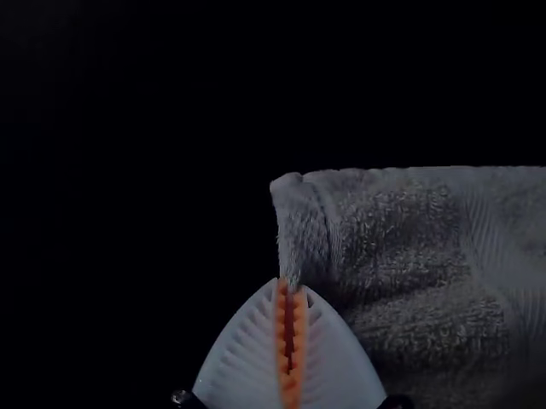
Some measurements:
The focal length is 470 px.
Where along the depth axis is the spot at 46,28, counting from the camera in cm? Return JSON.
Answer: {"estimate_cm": 28.5}
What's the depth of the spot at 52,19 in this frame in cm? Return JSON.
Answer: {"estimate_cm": 29.0}
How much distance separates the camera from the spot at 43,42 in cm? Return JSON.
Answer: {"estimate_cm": 27.7}
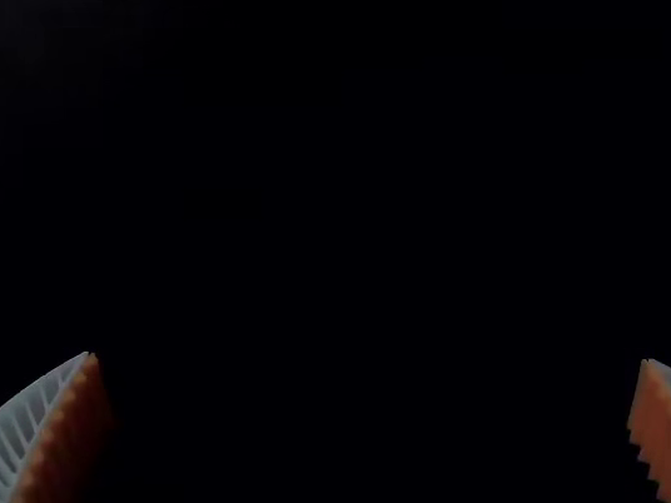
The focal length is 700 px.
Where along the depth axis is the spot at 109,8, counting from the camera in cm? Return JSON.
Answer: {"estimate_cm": 37.3}
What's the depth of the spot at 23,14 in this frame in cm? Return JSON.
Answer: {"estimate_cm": 37.1}
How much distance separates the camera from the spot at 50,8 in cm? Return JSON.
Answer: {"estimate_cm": 37.4}
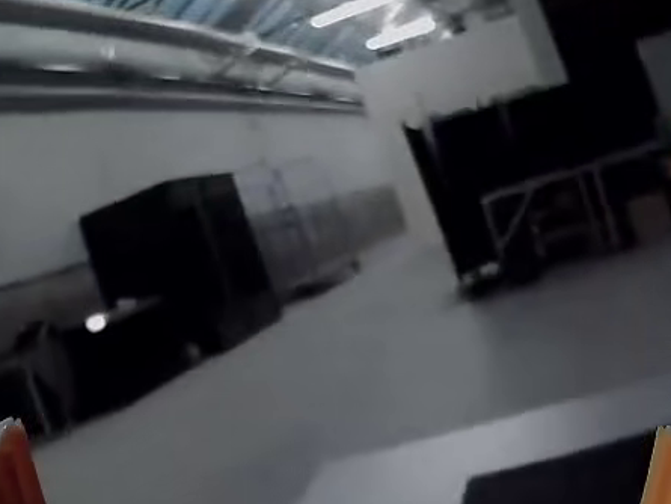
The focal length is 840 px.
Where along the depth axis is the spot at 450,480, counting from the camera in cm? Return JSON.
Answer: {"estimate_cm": 97.0}
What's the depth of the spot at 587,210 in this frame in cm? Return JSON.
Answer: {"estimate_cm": 691.2}
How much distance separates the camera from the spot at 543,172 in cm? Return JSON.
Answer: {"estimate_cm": 706.5}
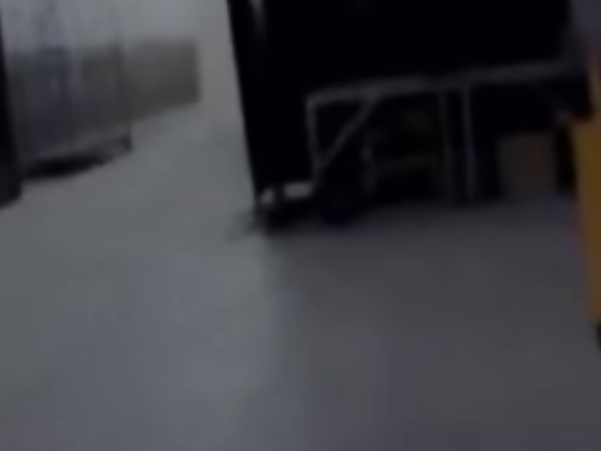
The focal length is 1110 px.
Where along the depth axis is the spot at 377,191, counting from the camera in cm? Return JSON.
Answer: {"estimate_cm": 743.2}
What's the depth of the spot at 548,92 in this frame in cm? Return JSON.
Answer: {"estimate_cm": 678.6}
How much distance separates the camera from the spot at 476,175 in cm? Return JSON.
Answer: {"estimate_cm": 708.1}
